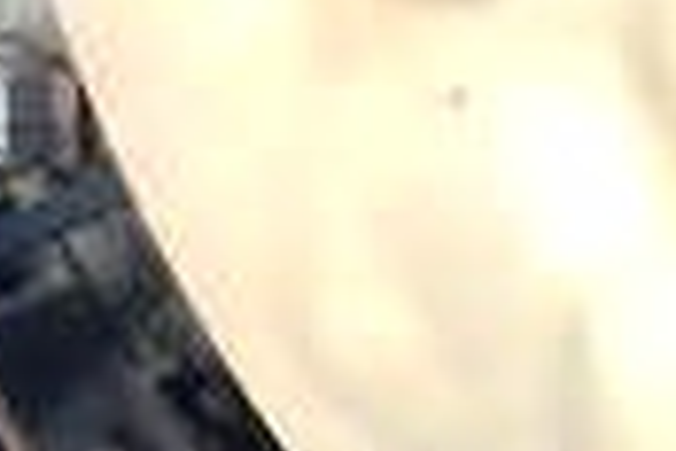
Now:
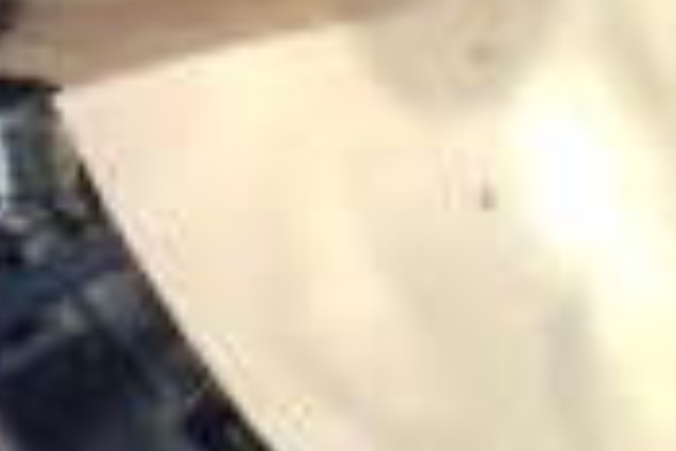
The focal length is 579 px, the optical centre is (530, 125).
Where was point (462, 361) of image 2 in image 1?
[432, 283]
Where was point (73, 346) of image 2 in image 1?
[59, 302]
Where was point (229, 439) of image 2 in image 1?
[204, 405]
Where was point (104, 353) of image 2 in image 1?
[89, 313]
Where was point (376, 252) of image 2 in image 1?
[356, 165]
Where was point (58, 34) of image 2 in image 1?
out of view
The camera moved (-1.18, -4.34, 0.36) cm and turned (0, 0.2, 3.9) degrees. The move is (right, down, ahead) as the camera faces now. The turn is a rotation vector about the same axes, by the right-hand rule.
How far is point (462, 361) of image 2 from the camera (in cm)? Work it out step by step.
Same point in image 1: (432, 283)
Lens distortion: too large to triangulate
Depth by eye ≈ 33.0 cm
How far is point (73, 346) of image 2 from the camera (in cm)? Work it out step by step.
Same point in image 1: (59, 302)
Lens distortion: too large to triangulate
Depth by eye ≈ 157.3 cm
